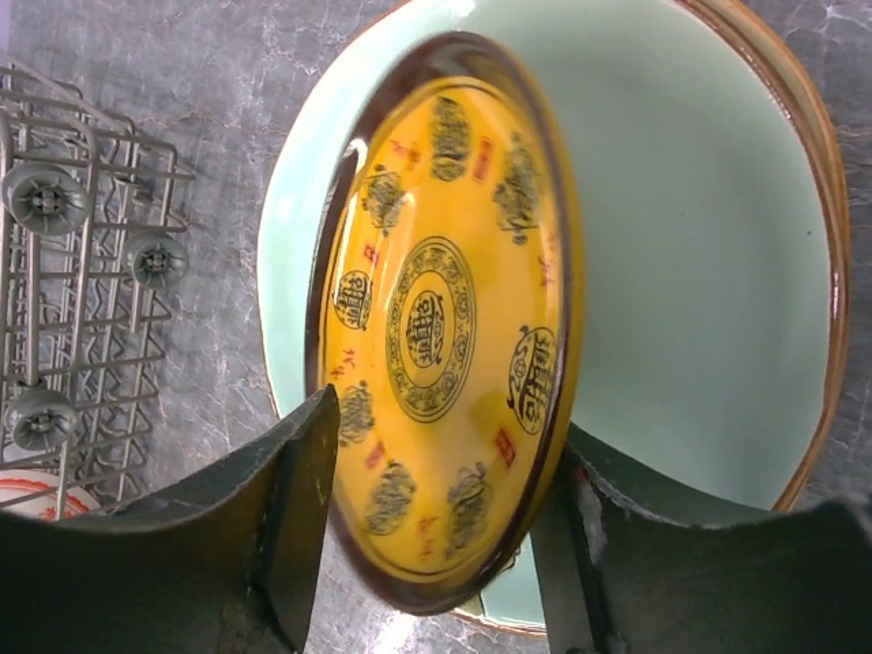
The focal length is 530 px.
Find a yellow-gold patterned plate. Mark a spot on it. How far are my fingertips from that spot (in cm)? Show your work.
Where the fingertips would meet: pixel (426, 402), depth: about 14.9 cm
Yellow-gold patterned plate: pixel (443, 316), depth: about 14.8 cm
Forward = object depth - fingertip depth = 14.8 - 14.9 = -0.1 cm
Right of the fingertips: about 0.5 cm
Down from the fingertips: about -2.4 cm
Straight-line distance = sqrt(forward^2 + right^2 + down^2) = sqrt((-0.1)^2 + 0.5^2 + (-2.4)^2) = 2.5 cm
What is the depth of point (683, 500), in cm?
7.4
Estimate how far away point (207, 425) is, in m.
0.33
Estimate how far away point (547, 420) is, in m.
0.10
